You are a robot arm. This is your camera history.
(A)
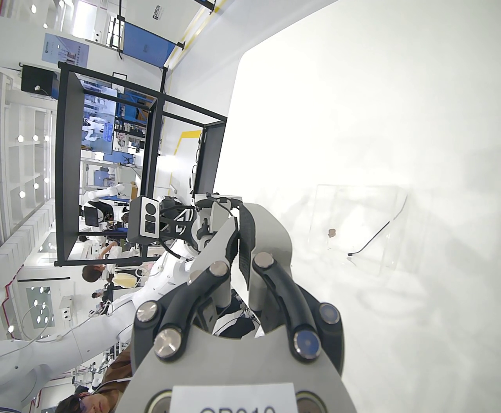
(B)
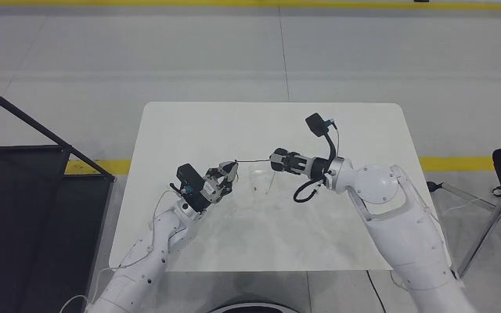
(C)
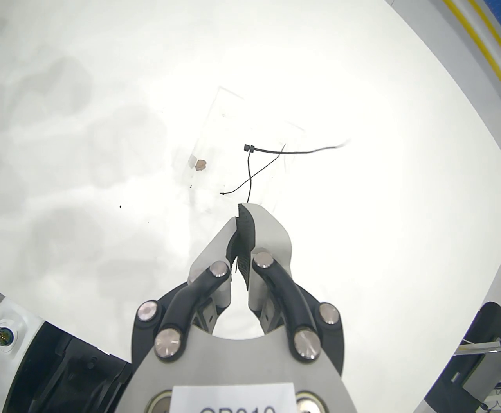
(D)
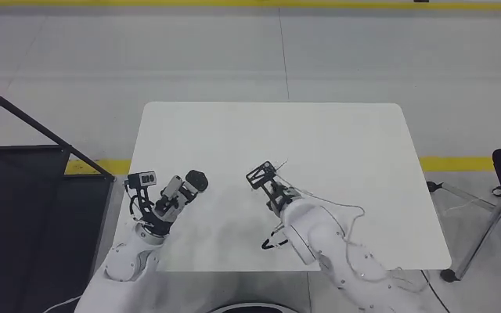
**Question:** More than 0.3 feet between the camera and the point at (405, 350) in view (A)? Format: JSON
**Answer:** {"value": true}

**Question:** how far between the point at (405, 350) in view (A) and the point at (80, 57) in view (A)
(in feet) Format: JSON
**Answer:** {"value_ft": 19.8}

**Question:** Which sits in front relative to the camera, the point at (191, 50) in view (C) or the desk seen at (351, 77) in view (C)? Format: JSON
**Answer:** {"value": "point at (191, 50) in view (C)"}

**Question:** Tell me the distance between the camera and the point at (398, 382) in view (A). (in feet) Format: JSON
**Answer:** {"value_ft": 0.6}

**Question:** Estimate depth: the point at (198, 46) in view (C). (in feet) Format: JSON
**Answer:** {"value_ft": 0.7}

